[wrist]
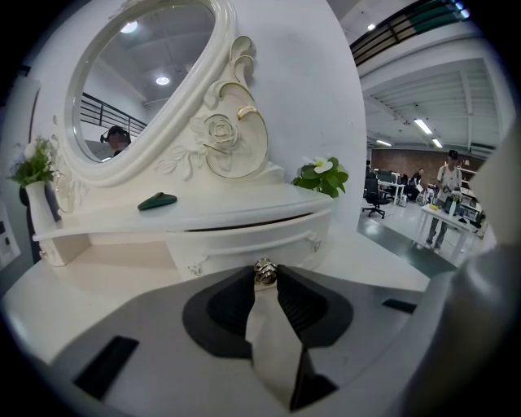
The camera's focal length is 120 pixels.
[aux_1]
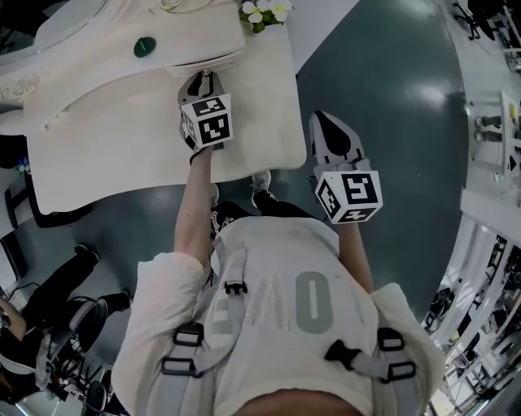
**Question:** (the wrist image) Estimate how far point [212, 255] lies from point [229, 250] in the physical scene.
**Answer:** 17 millimetres

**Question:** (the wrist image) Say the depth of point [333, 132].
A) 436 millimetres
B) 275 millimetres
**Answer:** B)

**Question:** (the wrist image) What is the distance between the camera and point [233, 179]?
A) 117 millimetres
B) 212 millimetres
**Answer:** B)

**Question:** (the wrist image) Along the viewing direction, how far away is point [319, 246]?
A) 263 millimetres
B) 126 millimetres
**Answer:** B)

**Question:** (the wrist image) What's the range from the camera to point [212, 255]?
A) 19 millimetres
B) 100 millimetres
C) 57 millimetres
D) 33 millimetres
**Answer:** B)

